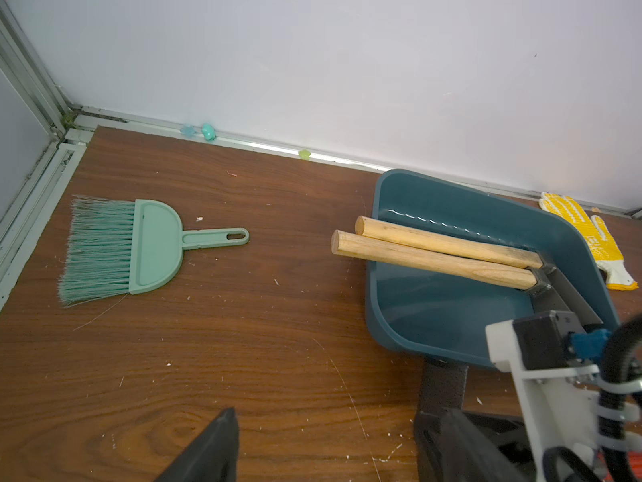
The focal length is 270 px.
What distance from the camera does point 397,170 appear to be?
38.1 cm

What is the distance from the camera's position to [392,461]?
26.7 centimetres

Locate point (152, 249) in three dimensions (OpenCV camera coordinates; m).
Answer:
(-0.200, 0.011, 0.335)

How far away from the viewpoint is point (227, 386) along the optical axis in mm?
279

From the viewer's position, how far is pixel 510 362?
6.42 inches

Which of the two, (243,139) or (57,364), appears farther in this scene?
(243,139)

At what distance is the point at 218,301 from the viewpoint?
0.32 meters

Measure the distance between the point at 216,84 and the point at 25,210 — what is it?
0.28 metres

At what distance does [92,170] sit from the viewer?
0.38 m

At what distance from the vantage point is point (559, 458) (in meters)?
0.13

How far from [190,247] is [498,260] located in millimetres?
412

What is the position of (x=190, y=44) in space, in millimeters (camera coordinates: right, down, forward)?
(-164, -231, 373)

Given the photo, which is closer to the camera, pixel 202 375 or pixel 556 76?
pixel 202 375

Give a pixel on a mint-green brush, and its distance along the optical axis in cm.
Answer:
[126, 246], 33.2 cm

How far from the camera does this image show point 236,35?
1.192 ft

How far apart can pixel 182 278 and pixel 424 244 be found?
29.2 cm

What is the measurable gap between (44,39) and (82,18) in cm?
6.5
